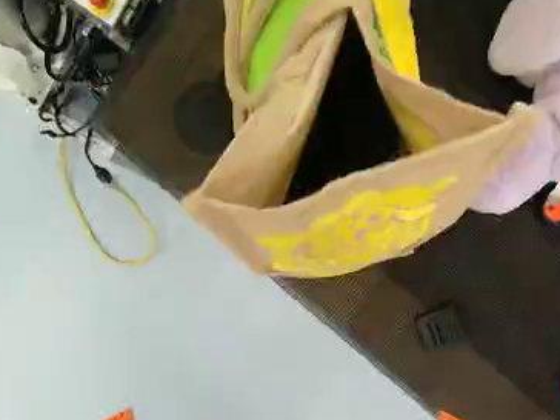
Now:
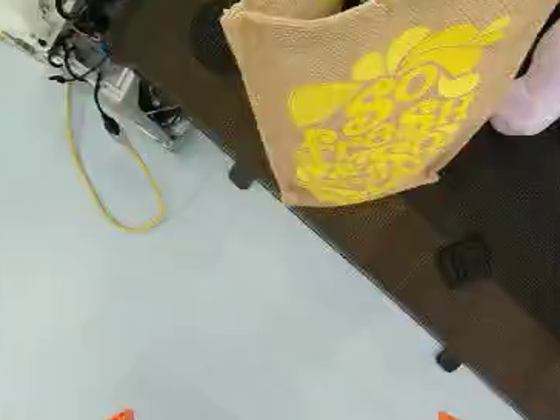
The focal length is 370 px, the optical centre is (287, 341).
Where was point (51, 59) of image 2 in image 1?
[42, 115]
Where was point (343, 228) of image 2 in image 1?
[321, 296]
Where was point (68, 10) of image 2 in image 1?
[56, 71]
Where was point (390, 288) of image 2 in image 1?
[369, 352]
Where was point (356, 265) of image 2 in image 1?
[336, 331]
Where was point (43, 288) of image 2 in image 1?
[40, 320]
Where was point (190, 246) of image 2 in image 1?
[183, 279]
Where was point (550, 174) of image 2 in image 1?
[522, 245]
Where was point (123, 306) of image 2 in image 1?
[118, 337]
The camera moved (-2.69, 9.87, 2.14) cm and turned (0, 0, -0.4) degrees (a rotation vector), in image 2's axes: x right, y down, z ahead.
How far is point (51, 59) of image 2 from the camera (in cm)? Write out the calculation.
In image 1: (42, 115)
Lens distortion: too large to triangulate
Depth ≈ 74.0 cm
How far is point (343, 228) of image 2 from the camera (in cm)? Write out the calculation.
In image 1: (321, 296)
Lens distortion: small
Without the rotation = (321, 296) rotated by (0, 0, 0.4) degrees = (321, 296)
Disparity in y = 296 − 228 = 68 px
Pixels from centre = 296 − 341 = -45 px
Depth = (focal length × move down − pixels from centre × move ahead) ÷ disparity = (370 × 9.87 − (-45) × 2.14) ÷ 68 = (3651.9 − (-96.3)) ÷ 68 = 3748.2 ÷ 68 = 55.1 cm
